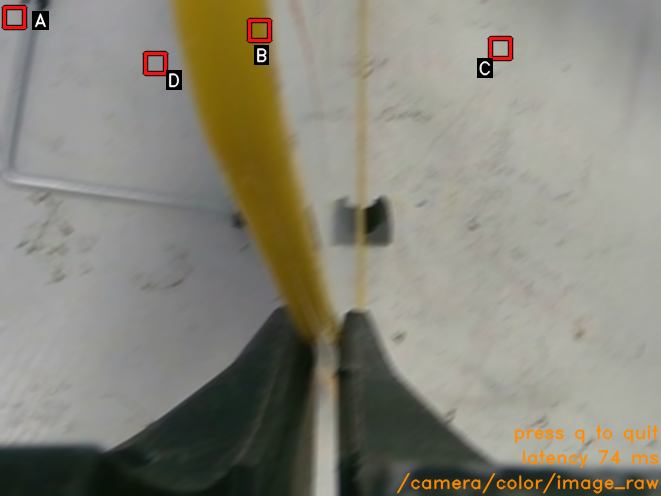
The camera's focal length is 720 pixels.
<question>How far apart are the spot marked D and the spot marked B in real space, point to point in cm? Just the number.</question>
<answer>29.4</answer>
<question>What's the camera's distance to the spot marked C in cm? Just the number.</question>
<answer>41.7</answer>
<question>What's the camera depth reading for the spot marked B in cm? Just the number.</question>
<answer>5.4</answer>
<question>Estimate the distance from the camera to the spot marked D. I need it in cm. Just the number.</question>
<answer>33.1</answer>
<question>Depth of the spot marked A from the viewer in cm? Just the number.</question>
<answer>31.3</answer>
